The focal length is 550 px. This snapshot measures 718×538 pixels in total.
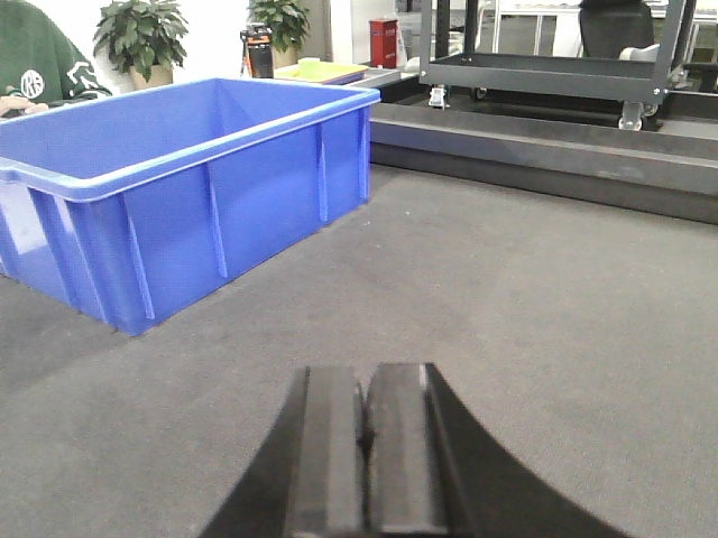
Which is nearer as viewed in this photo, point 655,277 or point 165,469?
point 165,469

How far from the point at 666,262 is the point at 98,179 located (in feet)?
2.057

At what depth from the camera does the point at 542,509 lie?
0.069m

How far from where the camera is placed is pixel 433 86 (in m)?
1.715

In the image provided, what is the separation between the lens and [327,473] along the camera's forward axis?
8.0cm

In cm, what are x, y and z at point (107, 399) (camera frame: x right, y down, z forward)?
(-21.9, 13.2, 48.1)

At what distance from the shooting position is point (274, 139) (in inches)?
25.51

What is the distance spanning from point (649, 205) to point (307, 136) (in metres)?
0.497

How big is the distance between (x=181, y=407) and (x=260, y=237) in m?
0.261

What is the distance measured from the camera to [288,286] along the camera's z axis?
25.38 inches

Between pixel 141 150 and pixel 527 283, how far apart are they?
1.955 ft

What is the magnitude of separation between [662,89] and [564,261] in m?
0.826

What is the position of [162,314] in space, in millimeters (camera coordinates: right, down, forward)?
(-206, 69, 579)

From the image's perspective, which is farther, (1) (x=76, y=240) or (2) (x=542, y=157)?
(2) (x=542, y=157)

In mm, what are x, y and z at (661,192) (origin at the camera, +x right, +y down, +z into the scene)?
(428, -81, 775)

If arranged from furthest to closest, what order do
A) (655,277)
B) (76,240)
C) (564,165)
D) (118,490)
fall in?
(564,165) → (655,277) → (76,240) → (118,490)

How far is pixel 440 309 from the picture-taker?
593mm

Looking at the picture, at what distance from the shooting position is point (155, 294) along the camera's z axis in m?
0.564

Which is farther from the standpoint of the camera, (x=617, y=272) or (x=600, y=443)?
(x=617, y=272)

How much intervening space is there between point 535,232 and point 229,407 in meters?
0.484

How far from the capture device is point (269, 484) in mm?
78

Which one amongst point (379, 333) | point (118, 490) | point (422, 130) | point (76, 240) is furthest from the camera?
point (422, 130)

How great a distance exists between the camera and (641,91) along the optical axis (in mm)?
1315
